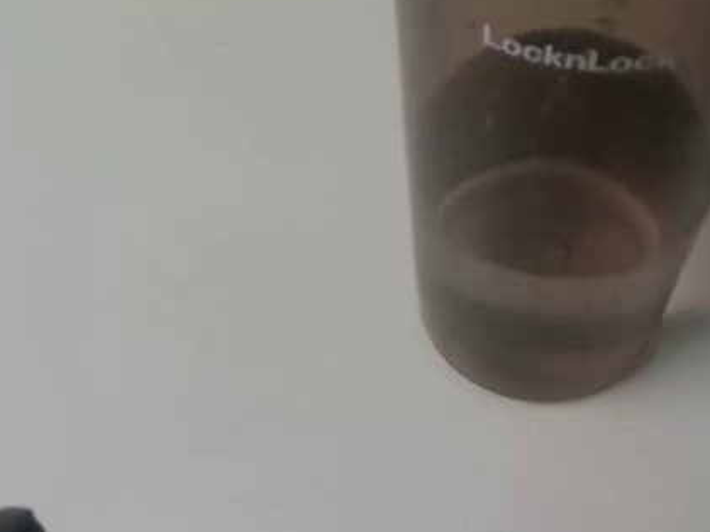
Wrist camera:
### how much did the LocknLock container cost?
can't tell from the photo

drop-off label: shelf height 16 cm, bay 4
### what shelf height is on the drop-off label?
16 cm

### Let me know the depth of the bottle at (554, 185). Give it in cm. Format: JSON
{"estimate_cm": 17.7}

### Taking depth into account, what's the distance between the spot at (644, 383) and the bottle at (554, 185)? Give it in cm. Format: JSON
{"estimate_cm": 9.7}

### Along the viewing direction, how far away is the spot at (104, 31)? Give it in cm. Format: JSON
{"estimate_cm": 33.3}

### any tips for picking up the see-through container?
Grip it gently around the sides and keep it upright in case there's liquid inside.

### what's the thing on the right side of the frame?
a translucent brown bottle or cup

